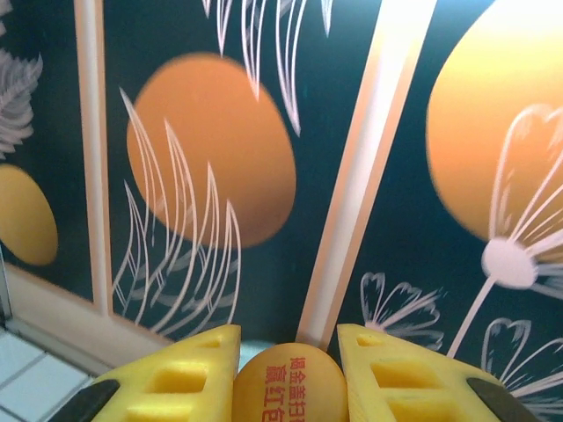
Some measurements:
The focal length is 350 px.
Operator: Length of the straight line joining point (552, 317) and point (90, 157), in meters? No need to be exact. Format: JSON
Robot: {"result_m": 0.57}
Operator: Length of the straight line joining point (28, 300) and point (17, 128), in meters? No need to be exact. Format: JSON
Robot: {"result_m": 0.34}
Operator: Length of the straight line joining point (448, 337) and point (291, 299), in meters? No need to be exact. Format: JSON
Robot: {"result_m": 0.18}
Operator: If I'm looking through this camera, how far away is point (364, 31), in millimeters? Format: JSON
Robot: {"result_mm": 306}
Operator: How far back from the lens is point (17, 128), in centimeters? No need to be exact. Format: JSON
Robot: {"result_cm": 51}
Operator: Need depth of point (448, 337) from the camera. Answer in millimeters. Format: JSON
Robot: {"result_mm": 378}
